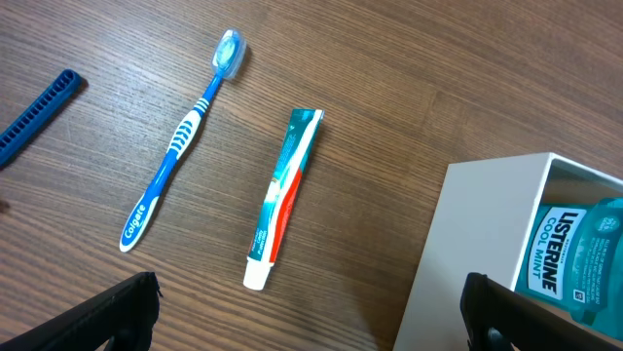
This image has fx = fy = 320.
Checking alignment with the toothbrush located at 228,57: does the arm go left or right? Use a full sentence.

Compared with the jaws, the toothbrush located at 228,57 is off to the left.

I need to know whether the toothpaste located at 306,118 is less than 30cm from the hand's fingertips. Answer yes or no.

Yes.

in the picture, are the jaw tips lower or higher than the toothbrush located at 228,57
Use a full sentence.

In the picture, the jaw tips appear lower than the toothbrush located at 228,57.

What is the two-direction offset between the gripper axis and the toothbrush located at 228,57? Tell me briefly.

Shift 6.2cm left and 4.9cm up.

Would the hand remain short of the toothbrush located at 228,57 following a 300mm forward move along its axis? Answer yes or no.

No.

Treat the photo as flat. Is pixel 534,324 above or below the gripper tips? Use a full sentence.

Pixel 534,324 appears below the gripper tips in the photo.

